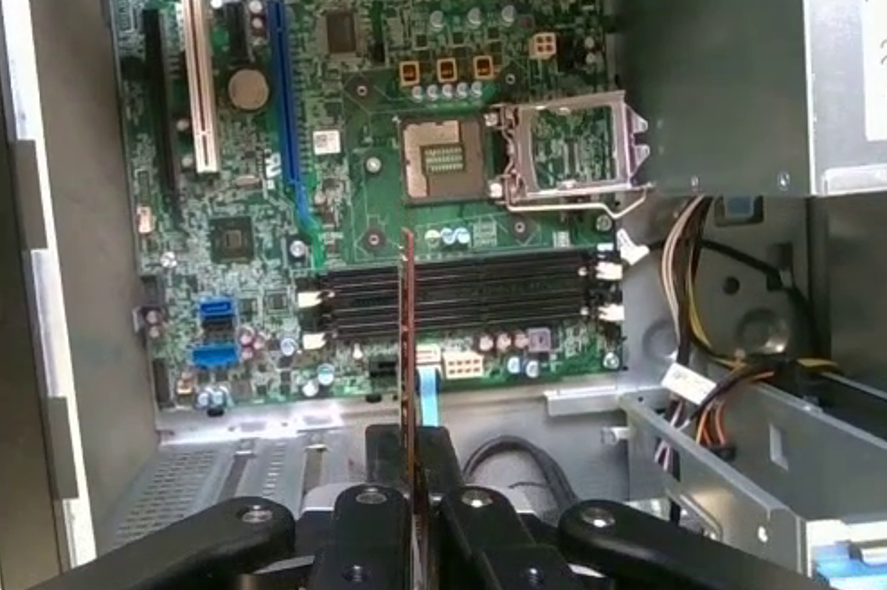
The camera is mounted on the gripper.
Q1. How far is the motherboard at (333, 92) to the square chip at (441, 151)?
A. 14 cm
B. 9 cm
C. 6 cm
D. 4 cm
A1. C.

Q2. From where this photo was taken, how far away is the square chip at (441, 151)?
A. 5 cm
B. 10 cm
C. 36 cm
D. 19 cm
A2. C.

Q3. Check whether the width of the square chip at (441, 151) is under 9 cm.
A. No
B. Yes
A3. B.

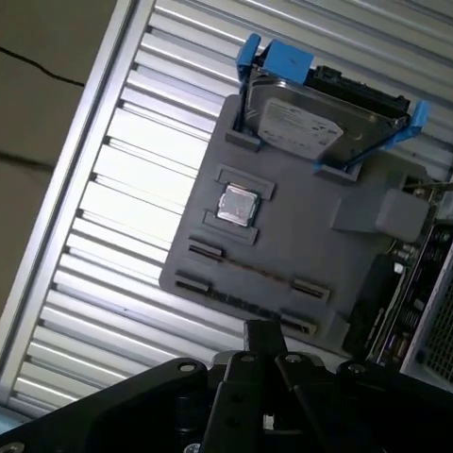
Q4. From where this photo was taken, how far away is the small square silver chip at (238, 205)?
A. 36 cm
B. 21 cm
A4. A.

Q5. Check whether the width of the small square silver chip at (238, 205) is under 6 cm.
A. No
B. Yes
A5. B.

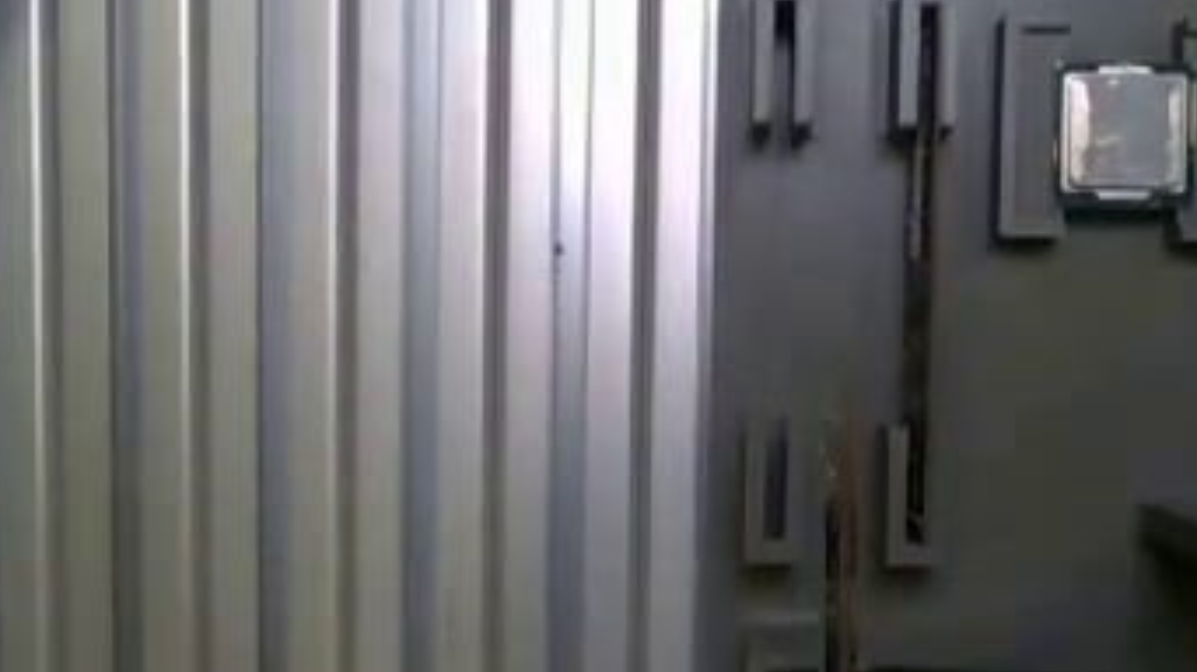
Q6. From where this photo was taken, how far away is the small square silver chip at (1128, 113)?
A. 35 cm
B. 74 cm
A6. A.

